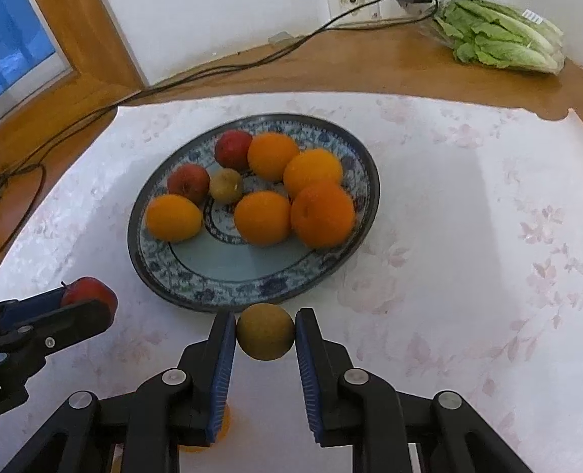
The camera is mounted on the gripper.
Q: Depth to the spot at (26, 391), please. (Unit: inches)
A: 2.9
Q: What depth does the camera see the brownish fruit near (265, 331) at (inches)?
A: 4.5
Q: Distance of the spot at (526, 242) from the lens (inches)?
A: 6.2
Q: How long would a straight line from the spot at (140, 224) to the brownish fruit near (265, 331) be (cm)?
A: 14.4
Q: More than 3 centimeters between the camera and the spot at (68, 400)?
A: Yes.
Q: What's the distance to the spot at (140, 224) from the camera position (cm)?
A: 20.9
